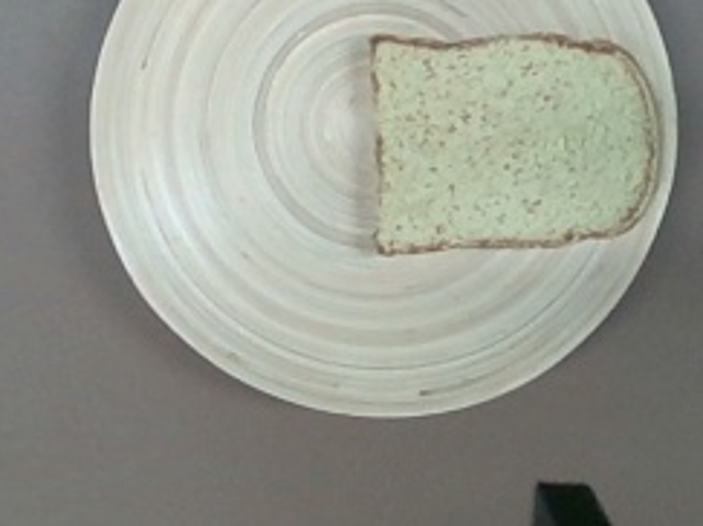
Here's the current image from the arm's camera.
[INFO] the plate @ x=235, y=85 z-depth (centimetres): 60.5
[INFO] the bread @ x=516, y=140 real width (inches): 5.6
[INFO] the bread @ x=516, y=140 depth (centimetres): 57.9
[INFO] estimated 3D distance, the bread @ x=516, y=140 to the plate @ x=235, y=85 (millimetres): 151
